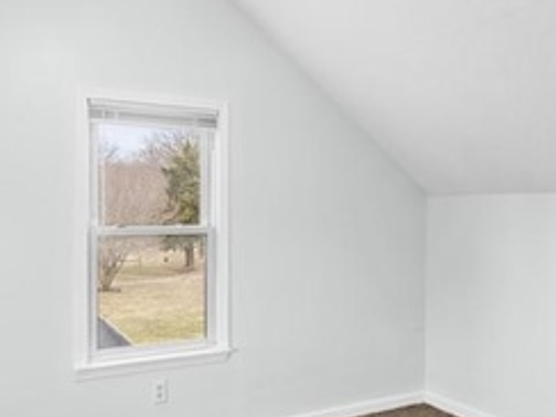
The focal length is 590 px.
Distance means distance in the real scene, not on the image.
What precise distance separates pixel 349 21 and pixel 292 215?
1.23 meters

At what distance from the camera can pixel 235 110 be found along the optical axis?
3.45 metres

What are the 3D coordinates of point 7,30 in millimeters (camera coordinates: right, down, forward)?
(-1274, -842, 2888)

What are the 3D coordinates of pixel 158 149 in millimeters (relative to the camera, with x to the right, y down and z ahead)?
(-661, -329, 3355)

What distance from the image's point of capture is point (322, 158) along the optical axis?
12.2 feet

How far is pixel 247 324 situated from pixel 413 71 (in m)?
1.71

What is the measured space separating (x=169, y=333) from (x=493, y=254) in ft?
6.60

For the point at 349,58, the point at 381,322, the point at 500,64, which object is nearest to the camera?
the point at 500,64

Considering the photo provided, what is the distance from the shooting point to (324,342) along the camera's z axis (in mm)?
3737

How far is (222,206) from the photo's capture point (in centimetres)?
342

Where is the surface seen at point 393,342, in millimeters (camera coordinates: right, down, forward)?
(798, 924, 4005)

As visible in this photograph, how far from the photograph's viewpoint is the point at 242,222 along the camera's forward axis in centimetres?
347

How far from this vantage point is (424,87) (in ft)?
10.0

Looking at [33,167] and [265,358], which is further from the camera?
[265,358]

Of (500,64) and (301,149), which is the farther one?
(301,149)

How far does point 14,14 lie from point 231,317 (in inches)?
75.6

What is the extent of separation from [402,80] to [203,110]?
111cm

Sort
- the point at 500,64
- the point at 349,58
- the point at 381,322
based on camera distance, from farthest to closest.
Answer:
the point at 381,322, the point at 349,58, the point at 500,64

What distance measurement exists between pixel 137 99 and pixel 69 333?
126 cm

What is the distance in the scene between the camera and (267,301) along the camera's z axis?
140 inches

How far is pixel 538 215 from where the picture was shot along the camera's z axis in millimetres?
3328

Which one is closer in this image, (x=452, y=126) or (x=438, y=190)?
(x=452, y=126)

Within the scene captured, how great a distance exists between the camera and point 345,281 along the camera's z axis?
3.81 m
